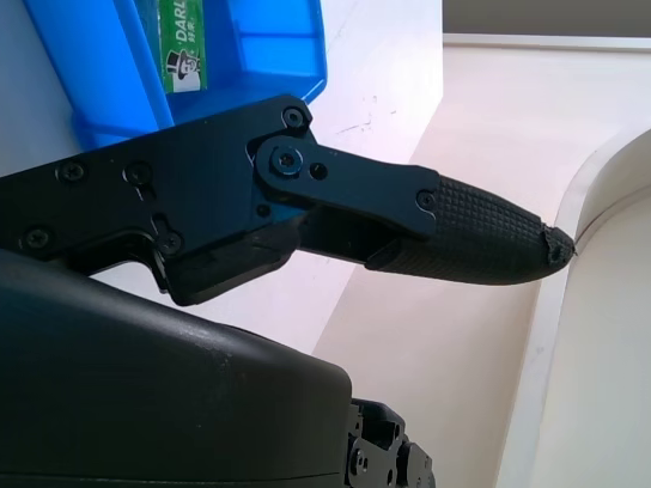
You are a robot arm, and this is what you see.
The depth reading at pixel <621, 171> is 35.0 in.
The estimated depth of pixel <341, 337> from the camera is 36.0 in.
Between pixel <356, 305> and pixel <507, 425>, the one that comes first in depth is pixel <507, 425>.
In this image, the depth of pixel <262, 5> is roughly 12.6 in.
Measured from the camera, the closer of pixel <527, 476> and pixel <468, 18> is pixel <527, 476>.
